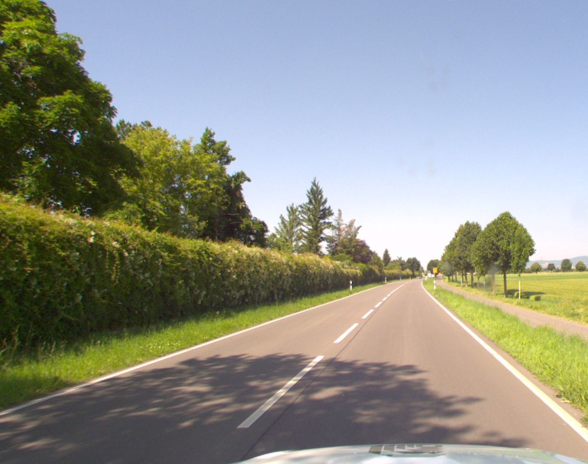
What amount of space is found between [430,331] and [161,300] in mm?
8464

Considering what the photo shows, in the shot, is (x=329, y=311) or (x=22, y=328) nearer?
(x=22, y=328)

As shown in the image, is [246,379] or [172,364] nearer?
[246,379]

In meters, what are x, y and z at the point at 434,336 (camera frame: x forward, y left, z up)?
(10.54, -3.50, -2.53)

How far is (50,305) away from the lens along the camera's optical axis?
11.1 meters

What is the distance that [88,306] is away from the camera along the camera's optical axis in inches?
475

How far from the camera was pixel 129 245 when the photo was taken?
1377 cm

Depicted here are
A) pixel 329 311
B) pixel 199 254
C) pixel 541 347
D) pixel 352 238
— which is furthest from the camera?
pixel 352 238

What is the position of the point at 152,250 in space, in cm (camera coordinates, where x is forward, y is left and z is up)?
(1502, 403, -61)

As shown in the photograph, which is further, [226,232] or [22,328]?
[226,232]

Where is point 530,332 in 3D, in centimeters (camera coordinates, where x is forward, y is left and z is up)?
(865, -504, -211)

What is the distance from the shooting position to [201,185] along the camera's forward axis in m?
28.6

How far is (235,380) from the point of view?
7.02 meters

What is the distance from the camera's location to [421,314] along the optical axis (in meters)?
16.6

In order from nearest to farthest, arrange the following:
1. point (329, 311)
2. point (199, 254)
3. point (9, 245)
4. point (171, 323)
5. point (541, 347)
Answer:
point (541, 347) < point (9, 245) < point (171, 323) < point (199, 254) < point (329, 311)

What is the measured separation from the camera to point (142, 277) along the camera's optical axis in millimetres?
14170

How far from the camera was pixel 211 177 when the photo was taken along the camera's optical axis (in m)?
27.8

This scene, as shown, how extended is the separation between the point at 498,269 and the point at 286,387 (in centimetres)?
4080

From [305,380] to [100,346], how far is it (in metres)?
5.91

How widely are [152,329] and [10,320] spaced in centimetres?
441

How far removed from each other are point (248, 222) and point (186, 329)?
752 inches

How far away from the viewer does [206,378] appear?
7.38 metres

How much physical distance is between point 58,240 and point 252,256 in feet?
37.6
